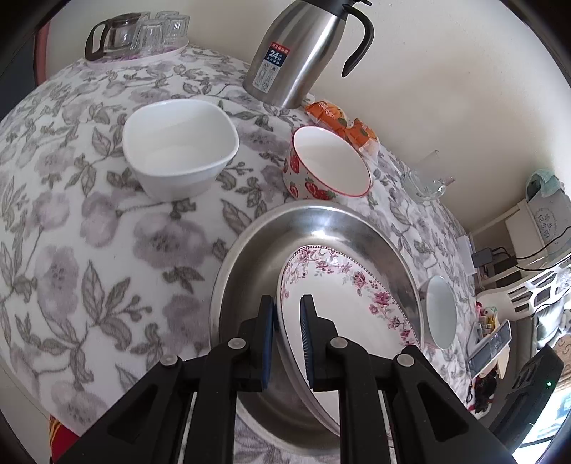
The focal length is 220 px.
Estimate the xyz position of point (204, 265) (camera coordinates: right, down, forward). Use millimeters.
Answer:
(-75, 18, 196)

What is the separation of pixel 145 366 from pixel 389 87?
2.142 ft

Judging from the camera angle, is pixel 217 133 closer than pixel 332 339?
No

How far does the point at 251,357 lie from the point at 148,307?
135 millimetres

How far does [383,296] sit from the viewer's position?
21.4 centimetres

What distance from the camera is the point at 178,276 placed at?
18.1 centimetres

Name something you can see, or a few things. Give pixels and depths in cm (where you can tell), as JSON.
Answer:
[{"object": "strawberry bowl", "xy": [328, 161], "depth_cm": 30.1}, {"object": "pale round bowl", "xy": [440, 311], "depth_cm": 28.3}, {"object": "white square bowl", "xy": [178, 151], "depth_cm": 22.6}, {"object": "steel thermos", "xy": [296, 53]}, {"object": "large steel basin", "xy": [286, 221], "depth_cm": 18.5}]

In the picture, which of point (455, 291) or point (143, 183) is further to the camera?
point (455, 291)

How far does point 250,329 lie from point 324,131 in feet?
0.892

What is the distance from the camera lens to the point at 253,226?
0.165 m

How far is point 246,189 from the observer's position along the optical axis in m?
0.249

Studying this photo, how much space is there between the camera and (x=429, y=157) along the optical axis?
370 mm

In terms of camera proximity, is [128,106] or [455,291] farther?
[455,291]

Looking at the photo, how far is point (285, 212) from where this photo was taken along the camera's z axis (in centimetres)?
18.3

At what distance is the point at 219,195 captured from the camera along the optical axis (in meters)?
0.231

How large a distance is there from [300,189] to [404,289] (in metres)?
0.173

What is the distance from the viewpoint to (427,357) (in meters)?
0.276

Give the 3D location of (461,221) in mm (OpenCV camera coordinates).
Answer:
(647, -89, 605)
